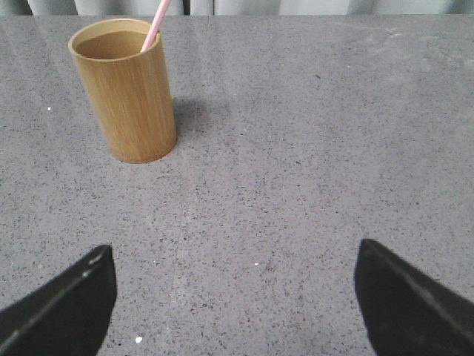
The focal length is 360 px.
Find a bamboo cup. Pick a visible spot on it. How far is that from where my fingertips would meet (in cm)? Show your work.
Where the fingertips would meet: pixel (243, 269), depth ≈ 11.7 cm
Bamboo cup: pixel (126, 84), depth ≈ 33.0 cm
Forward = object depth − fingertip depth = 33.0 − 11.7 = 21.3 cm
Right of the fingertips ≈ -10.0 cm
Down from the fingertips ≈ -10.8 cm
Total distance = √(forward² + right² + down²) = √(21.3² + (-10.0)² + (-10.8)²) = 25.9 cm
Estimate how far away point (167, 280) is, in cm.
31.2
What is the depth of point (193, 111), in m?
0.468
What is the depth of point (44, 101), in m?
0.484
